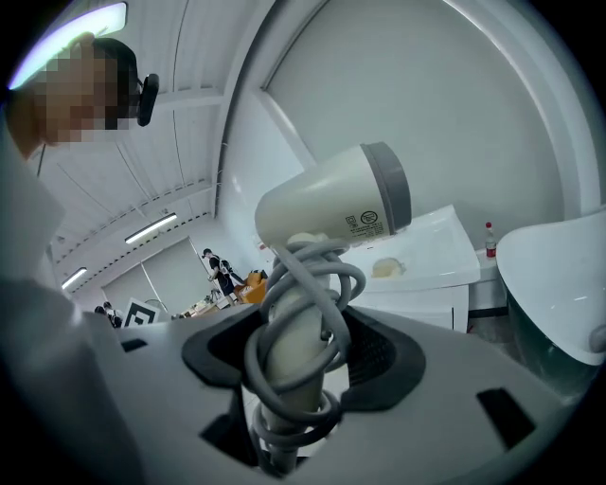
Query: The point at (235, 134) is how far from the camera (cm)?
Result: Roughly 161.0 cm.
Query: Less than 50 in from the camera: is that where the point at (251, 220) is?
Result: no
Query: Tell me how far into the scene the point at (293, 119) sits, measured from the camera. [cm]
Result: 113.4 cm.
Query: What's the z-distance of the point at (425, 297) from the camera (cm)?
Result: It's about 36.4 cm away.
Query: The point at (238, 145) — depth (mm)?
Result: Its depth is about 1670 mm.
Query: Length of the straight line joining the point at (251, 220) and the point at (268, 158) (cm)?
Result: 124.0 cm or so.
